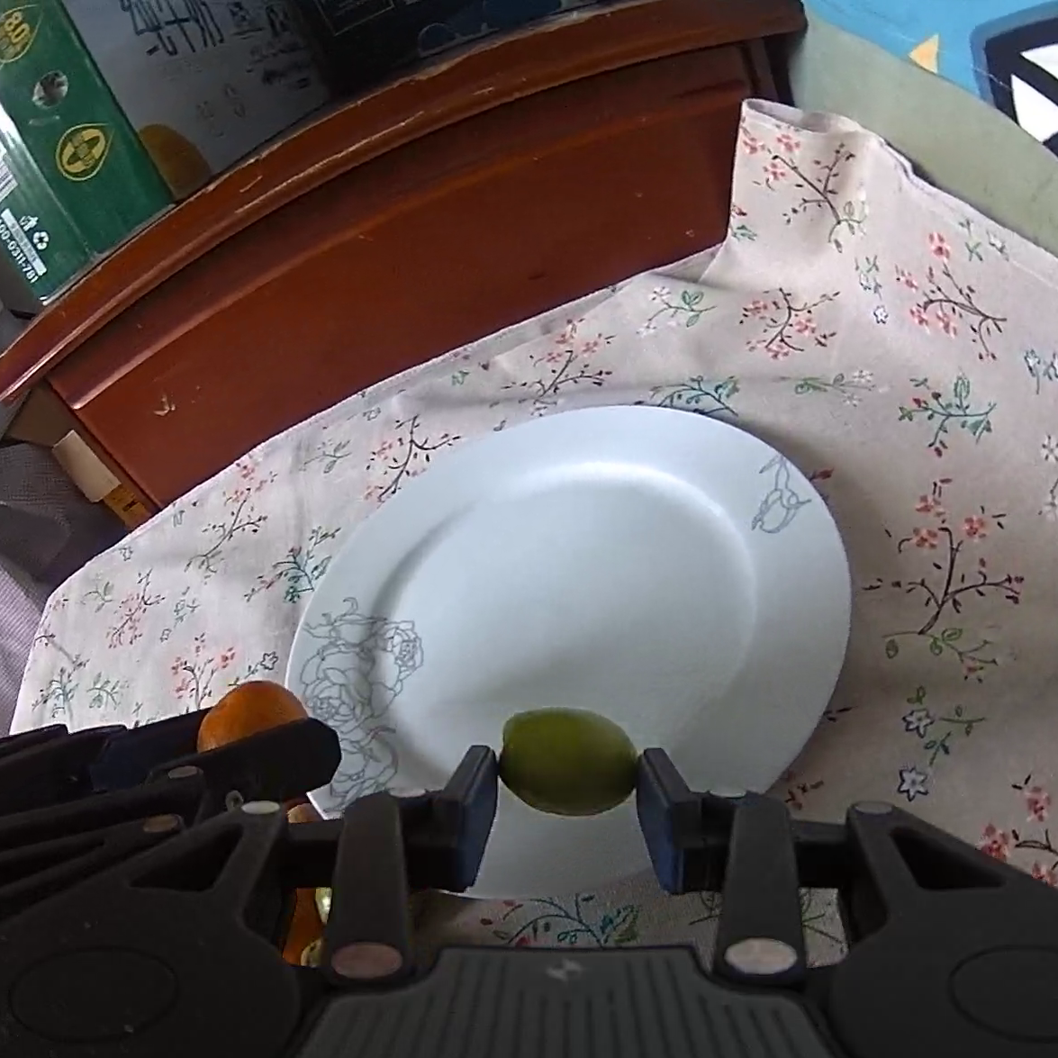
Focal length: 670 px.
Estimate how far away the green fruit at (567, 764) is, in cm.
14.7
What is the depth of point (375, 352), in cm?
34.7
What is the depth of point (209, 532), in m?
0.363
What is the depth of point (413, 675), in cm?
24.2
